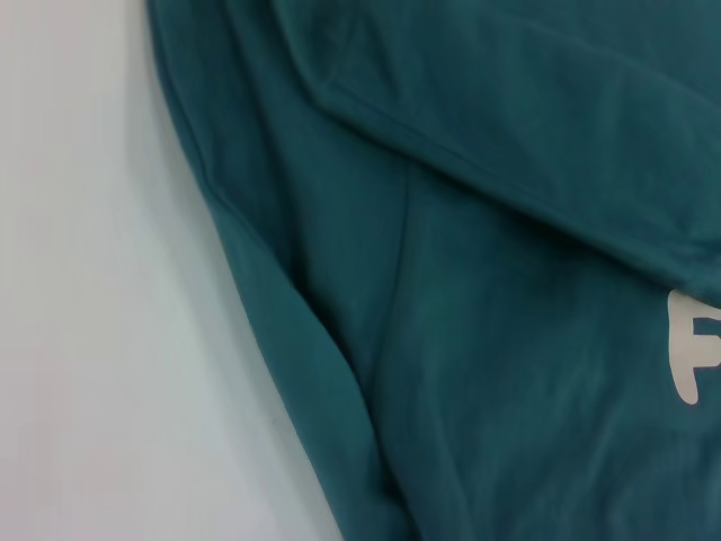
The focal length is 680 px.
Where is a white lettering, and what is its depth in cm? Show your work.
Position in the image: (693, 361)
Opposite edges: (693, 300), (693, 405)
Span in pixels = 405 − 300 = 105 px
Real span ≈ 4.4 cm
Distance = focal length × real span / span in pixels = 680 × 4.4 / 105 = 28.5 cm
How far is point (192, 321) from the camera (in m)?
0.19
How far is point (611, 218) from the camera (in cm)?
27.4
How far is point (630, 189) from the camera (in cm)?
28.5
